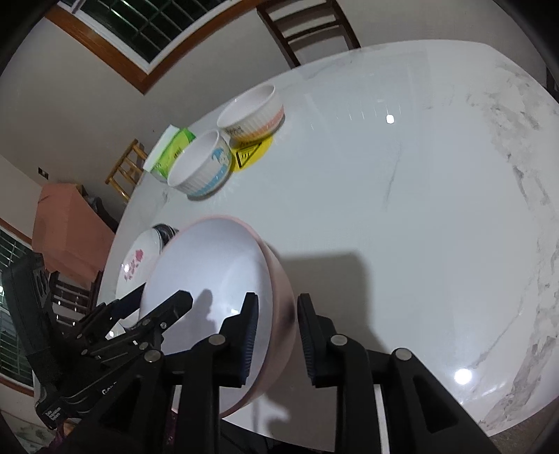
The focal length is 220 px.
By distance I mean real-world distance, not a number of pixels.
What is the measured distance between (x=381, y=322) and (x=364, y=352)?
88 millimetres

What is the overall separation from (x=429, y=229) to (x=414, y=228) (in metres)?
0.01

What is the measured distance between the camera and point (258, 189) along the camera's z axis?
0.900 ft

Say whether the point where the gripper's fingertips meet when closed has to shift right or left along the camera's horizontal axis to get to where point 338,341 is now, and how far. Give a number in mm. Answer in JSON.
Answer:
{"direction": "right", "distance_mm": 23}

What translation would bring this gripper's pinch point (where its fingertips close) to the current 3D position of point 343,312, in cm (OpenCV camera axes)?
(5.3, 1.9, 2.9)

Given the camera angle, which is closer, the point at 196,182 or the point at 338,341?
the point at 338,341

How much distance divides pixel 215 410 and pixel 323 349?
1.79 inches

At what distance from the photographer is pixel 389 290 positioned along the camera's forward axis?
146mm

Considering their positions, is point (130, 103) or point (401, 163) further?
point (130, 103)

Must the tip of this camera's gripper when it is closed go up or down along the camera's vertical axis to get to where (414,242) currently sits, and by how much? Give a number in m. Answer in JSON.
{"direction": "up", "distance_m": 0.036}

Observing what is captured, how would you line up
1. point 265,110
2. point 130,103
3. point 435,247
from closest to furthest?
point 435,247 < point 265,110 < point 130,103

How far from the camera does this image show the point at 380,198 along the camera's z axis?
18.1 centimetres

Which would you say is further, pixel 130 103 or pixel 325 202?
pixel 130 103

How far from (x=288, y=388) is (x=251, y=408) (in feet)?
0.15

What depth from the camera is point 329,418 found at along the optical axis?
4.80 inches

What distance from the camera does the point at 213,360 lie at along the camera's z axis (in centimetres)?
6.6

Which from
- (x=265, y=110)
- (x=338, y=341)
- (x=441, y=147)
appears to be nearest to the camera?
(x=338, y=341)

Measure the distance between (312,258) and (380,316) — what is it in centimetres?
8.0

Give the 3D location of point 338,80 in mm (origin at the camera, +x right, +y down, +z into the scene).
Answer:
(117, -304, 307)

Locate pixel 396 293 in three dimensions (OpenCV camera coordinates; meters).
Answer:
(0.092, 0.039, 0.142)

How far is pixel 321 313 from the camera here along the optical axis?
168 millimetres

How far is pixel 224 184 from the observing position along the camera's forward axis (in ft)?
1.06

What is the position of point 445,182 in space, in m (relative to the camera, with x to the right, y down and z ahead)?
(0.159, -0.055, 0.149)

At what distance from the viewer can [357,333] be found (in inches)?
5.71

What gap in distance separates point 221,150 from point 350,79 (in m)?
0.27

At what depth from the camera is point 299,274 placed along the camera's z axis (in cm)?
19.3

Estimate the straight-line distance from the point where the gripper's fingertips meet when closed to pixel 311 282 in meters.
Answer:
0.06
